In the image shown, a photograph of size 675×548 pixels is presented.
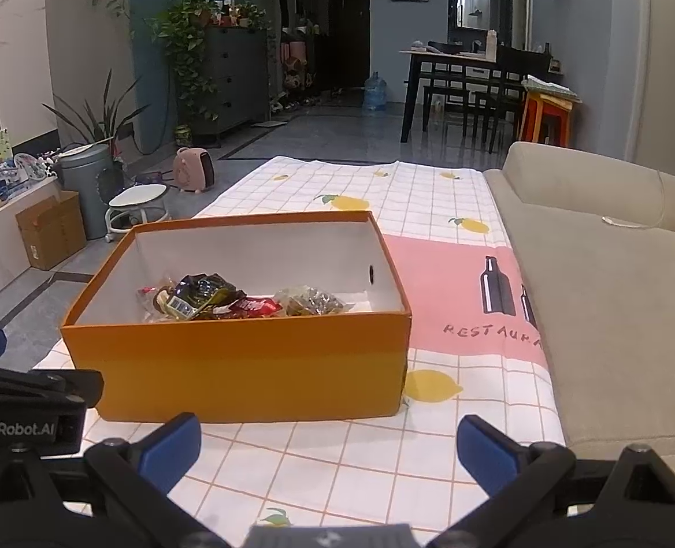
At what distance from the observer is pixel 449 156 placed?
2.989 m

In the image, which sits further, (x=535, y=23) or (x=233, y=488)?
(x=535, y=23)

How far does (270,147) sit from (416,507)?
9.927ft

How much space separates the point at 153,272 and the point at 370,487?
371mm

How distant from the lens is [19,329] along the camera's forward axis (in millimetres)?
1122

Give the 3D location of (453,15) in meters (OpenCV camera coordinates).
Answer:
(1.367, -3.093, 4.349)

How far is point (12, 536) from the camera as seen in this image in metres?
0.043

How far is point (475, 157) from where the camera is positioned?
2985 mm

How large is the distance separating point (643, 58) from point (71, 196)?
2985mm

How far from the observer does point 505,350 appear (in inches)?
17.80

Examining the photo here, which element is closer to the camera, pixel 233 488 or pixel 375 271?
pixel 233 488

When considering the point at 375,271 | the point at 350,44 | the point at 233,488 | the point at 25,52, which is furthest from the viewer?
the point at 350,44

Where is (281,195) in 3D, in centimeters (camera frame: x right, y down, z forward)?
(-11.7, -16.6, 89.5)

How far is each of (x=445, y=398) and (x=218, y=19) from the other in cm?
338.9

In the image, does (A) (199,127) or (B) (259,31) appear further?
(B) (259,31)

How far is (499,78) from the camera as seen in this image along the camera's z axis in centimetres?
326.3

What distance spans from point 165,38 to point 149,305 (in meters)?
2.810

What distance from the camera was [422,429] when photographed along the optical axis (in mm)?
363

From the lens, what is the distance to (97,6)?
184.7cm

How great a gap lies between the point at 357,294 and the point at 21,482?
0.494 meters

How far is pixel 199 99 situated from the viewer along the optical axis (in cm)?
287.6

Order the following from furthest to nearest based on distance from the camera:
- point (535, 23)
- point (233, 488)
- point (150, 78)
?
1. point (535, 23)
2. point (150, 78)
3. point (233, 488)

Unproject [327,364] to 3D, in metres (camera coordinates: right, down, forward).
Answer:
(-0.008, 0.071, 0.338)
